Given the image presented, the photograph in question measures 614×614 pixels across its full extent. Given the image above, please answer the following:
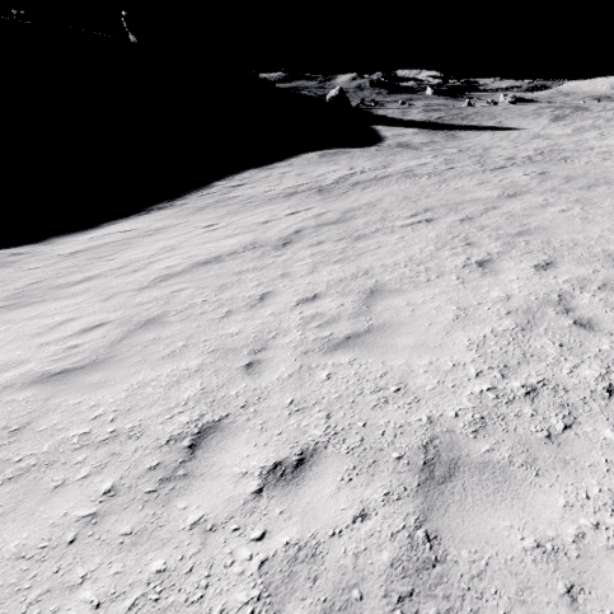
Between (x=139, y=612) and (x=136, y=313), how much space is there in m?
6.36

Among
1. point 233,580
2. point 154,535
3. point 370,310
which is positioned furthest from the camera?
point 370,310

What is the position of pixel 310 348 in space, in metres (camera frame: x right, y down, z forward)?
(0.07, 0.54, 5.53)

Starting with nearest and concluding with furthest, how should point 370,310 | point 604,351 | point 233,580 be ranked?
point 233,580
point 604,351
point 370,310

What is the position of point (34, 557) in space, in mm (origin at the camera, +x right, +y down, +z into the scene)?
(-1891, 1734, 3126)

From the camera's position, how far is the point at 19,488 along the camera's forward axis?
382 cm

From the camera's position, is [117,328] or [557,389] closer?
[557,389]

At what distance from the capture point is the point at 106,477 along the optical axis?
12.4 feet

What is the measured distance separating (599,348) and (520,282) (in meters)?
2.22

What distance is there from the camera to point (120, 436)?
433 cm

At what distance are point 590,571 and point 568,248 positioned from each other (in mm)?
6687

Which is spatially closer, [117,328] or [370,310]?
[370,310]

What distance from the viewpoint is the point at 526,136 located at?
1367 inches

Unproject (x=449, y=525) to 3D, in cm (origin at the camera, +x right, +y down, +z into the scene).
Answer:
(94, 142, 274)

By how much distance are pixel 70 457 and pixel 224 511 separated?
186 centimetres

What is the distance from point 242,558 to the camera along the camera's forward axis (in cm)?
284

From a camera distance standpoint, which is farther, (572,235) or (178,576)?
(572,235)

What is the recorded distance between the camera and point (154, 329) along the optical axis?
23.9ft

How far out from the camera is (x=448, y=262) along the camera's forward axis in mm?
7843

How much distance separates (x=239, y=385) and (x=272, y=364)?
1.82 feet

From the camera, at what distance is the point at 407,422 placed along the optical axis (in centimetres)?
376

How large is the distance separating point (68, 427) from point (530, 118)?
5329 cm

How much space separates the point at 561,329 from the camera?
15.8ft
